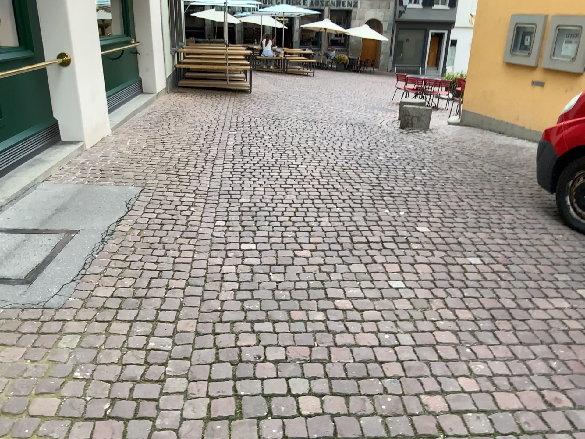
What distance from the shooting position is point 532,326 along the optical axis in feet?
8.90

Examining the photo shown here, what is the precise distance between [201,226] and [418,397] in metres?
2.20

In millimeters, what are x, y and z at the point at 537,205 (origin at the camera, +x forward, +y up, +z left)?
(4613, 133, -2367)

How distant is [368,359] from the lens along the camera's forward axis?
234cm

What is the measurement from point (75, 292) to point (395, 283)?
1.90m

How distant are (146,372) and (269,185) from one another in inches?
111

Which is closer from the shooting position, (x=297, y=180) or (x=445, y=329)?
(x=445, y=329)

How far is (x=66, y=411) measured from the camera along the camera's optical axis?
1924mm

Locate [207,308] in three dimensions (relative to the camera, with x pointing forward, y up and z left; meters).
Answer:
(2.69, -0.49, 0.44)

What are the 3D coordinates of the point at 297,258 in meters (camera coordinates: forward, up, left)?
(3.34, -0.27, -0.06)

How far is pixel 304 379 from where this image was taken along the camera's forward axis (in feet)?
7.17

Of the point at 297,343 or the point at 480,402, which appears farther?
the point at 297,343

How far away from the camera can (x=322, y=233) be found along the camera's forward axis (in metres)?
3.76

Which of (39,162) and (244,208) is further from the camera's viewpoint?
(39,162)

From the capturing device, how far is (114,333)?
7.92 feet

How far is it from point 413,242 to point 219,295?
1619mm

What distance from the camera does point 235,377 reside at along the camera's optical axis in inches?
85.7

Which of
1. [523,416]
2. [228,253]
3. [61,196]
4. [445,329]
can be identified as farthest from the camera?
[61,196]

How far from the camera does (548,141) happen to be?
4215 mm

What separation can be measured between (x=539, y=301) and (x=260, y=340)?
1785 millimetres

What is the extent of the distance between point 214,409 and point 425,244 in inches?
87.0

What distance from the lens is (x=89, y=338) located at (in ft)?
7.76

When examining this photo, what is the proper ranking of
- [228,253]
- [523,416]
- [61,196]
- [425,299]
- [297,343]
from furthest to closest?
[61,196] → [228,253] → [425,299] → [297,343] → [523,416]
